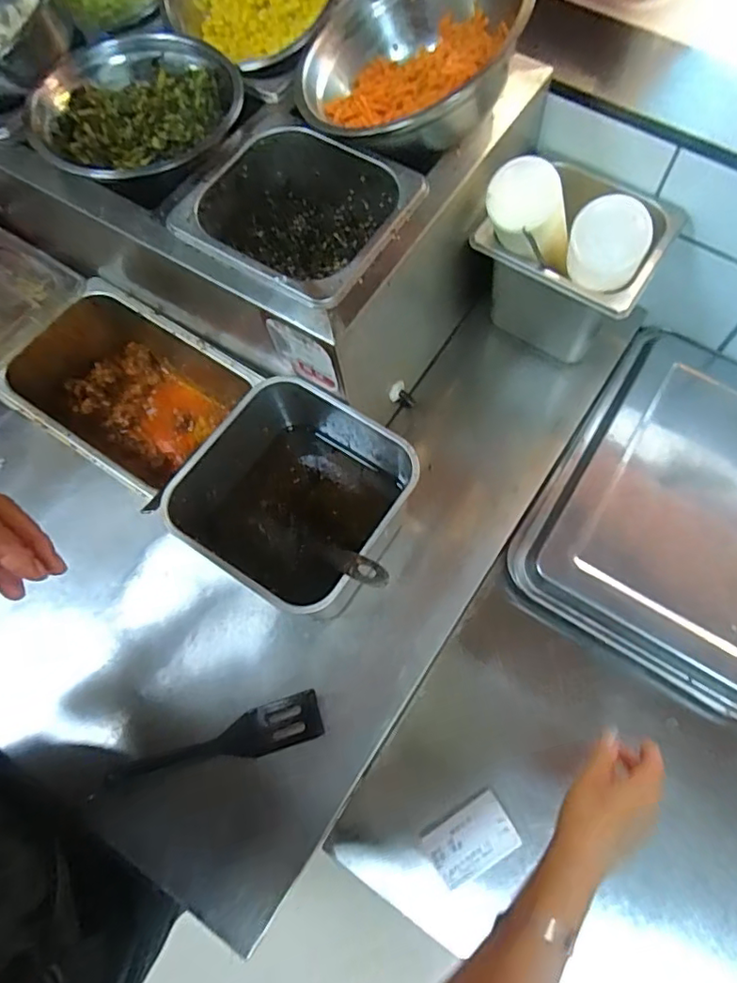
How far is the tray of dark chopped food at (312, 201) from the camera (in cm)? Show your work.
Edge pixels: (165, 226), (426, 184)
Physical size ≈ 24.1 cm
Size in the image = √((426 - 165)² + (226 - 184)²) = 264 px
Focal length ≈ 570 px
Distance from the camera = focal length · physical size / size in the image = 570 · 24.1 / 264 = 52.0 cm
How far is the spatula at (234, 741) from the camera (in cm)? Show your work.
Edge pixels: (109, 782), (320, 711)
Physical size ≈ 20.6 cm
Size in the image = √((320 - 109)² + (782 - 711)²) = 223 px
Distance from the camera = focal length · physical size / size in the image = 570 · 20.6 / 223 = 52.7 cm
